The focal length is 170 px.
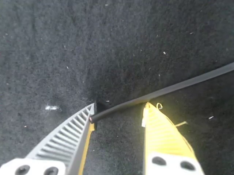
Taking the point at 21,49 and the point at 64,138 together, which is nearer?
the point at 64,138

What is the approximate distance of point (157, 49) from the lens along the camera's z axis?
4.39 inches

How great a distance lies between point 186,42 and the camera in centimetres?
11.0

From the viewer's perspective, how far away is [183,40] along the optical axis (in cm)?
11.0

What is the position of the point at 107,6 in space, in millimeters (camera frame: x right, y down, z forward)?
(-3, -50, 105)

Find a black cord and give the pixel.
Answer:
[157, 93]

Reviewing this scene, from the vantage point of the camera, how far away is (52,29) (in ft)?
0.360

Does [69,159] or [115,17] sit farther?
[115,17]

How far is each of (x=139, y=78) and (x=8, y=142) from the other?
0.380 ft

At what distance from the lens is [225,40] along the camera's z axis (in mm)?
109

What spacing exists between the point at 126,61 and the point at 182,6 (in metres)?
0.048

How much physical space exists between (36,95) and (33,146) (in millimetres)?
44

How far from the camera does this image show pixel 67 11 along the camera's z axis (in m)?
0.106

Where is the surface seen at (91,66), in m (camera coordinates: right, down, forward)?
(-0.014, -0.013, 0.116)

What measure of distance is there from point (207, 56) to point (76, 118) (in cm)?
9.6

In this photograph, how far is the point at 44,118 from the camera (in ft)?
0.418

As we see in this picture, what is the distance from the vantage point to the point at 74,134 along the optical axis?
90mm

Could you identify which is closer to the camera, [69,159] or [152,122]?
[69,159]
